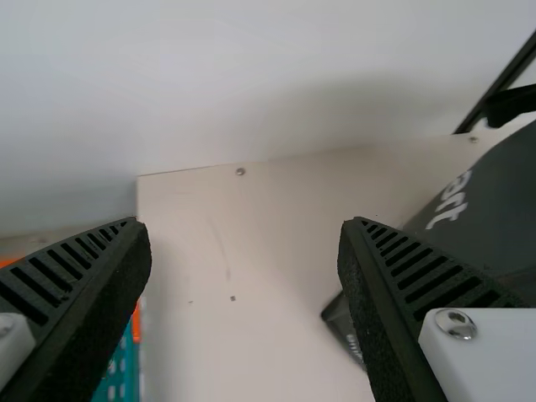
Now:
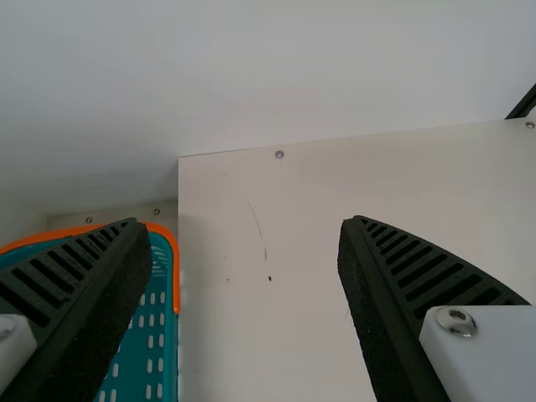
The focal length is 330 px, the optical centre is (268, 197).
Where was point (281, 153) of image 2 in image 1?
[241, 171]
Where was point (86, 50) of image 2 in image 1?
[31, 72]
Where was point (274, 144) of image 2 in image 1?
[234, 162]
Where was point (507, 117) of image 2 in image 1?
[454, 132]
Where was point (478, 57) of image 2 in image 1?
[425, 80]
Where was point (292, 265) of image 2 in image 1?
[255, 284]
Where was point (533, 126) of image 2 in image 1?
[477, 141]
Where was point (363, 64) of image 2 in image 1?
[319, 86]
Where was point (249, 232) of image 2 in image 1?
[212, 252]
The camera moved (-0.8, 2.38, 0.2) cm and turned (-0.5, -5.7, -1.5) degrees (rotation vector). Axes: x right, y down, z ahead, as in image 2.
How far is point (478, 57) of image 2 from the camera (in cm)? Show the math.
Match in image 1: (425, 80)
Lens distortion: small
With the camera's turn undone = (425, 80) rotated by (0.5, 5.7, 1.5) degrees = (471, 75)
Parallax in y = 75 - 57 = 18 px
Pixels from centre = 75 - 197 = -122 px
Depth = (focal length * move down - pixels from centre * move ahead) / parallax = (330 * 2.38 - (-122) * 0.2) / 18 = (785.4 - (-24.4)) / 18 = 809.8 / 18 = 45.0 cm
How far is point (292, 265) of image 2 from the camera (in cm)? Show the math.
Match in image 1: (255, 284)
Lens distortion: small
With the camera's turn undone = (255, 284) rotated by (0.5, 5.7, 1.5) degrees = (286, 281)
Parallax in y = 281 - 265 = 16 px
Pixels from centre = 281 - 197 = 84 px
Depth = (focal length * move down - pixels from centre * move ahead) / parallax = (330 * 2.38 - 84 * 0.2) / 16 = (785.4 - 16.8) / 16 = 768.6 / 16 = 48.0 cm
